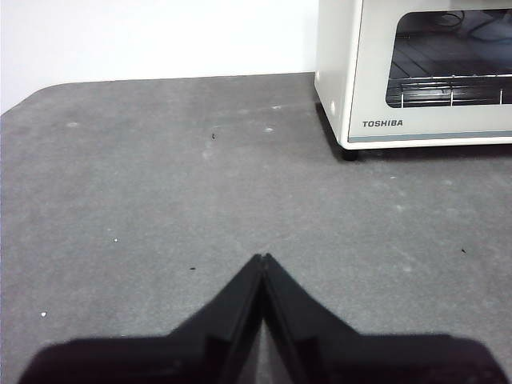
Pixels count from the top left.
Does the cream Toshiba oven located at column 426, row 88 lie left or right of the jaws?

right

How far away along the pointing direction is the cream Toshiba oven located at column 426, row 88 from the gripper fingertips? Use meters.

0.270

